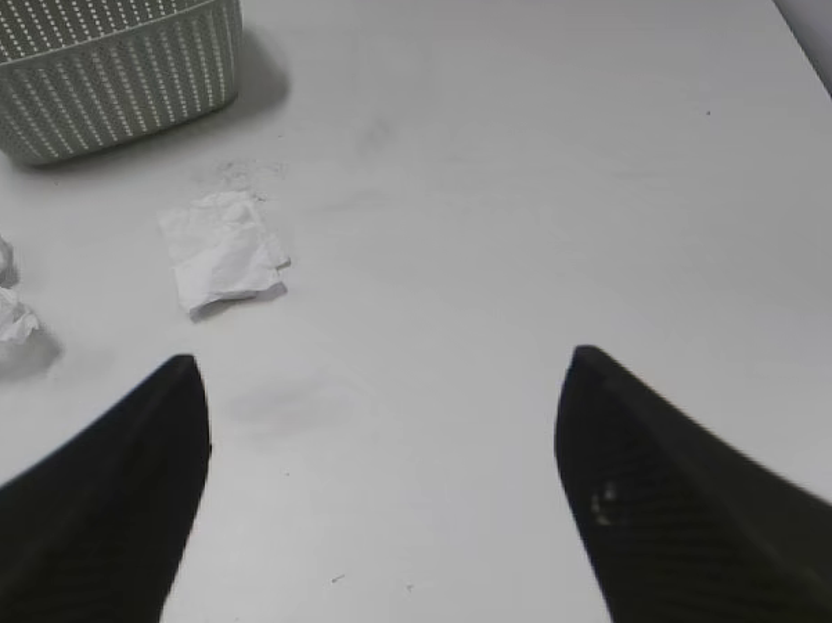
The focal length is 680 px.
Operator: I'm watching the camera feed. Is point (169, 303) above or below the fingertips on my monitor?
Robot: Point (169, 303) appears above the fingertips in the image.
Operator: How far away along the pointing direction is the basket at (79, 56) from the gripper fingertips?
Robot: The basket at (79, 56): 346 millimeters.
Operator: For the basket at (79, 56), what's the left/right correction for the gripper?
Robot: Roughly 183 millimeters left.
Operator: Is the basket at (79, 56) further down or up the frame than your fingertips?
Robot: In the frame, the basket at (79, 56) appears further up.
